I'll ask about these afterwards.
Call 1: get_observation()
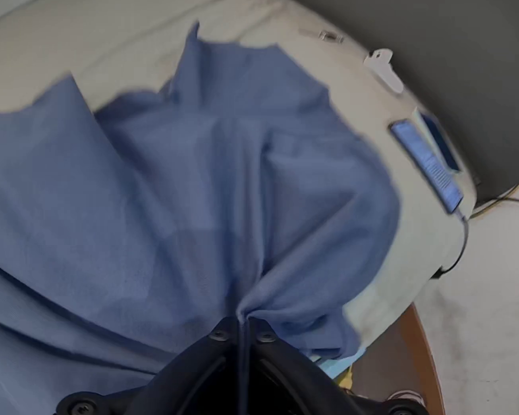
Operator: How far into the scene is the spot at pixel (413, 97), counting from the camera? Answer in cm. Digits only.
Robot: 41.0
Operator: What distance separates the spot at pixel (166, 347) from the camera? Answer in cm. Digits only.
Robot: 11.8
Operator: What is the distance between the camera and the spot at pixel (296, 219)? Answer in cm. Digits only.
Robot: 17.2
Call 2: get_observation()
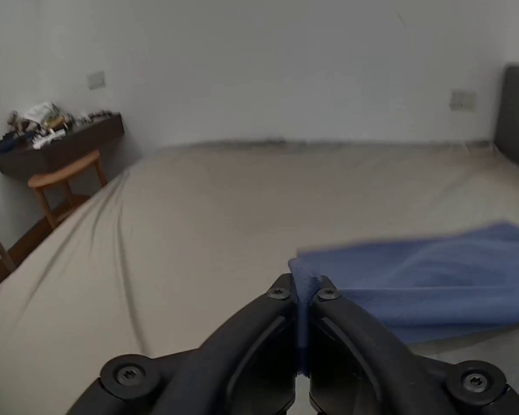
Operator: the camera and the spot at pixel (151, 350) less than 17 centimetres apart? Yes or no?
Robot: no
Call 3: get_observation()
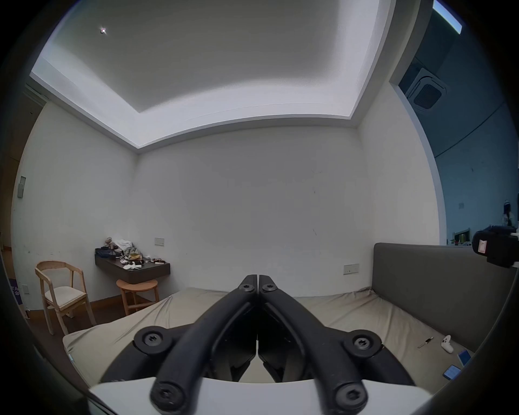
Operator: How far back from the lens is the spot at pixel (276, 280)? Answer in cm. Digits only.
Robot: 138.5
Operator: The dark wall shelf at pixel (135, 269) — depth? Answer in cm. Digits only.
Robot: 110.2
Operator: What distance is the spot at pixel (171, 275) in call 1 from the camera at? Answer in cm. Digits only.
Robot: 13.5
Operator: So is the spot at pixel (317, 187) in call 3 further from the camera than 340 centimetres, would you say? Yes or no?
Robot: no
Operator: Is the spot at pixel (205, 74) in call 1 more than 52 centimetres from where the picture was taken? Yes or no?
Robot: no
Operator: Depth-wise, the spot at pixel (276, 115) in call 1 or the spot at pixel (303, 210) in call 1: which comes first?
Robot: spot at pixel (303, 210) in call 1
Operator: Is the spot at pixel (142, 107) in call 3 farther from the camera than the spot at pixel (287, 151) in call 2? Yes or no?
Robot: yes
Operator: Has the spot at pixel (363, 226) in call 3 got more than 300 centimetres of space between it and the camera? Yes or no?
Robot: no
